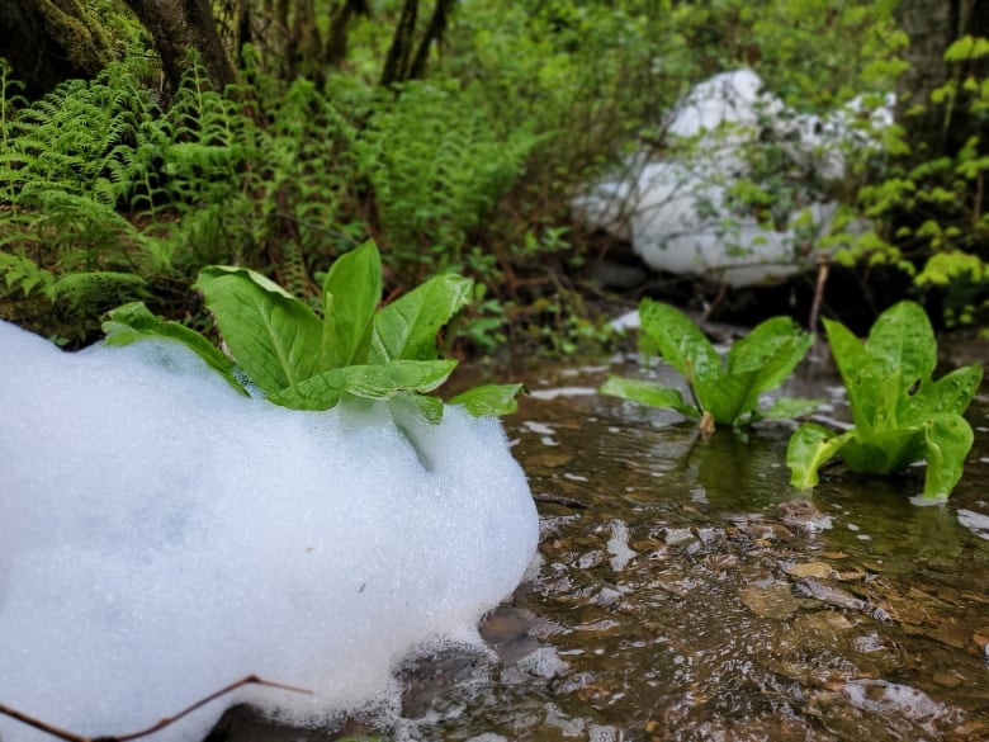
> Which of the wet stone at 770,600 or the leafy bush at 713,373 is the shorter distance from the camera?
The wet stone
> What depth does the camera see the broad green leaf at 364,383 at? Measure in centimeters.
108.5 cm
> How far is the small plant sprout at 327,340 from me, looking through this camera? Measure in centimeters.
120.3 cm
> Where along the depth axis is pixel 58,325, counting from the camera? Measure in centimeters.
134.6 cm
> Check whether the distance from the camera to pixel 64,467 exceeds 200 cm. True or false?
False
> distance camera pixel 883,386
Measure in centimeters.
147.9 cm
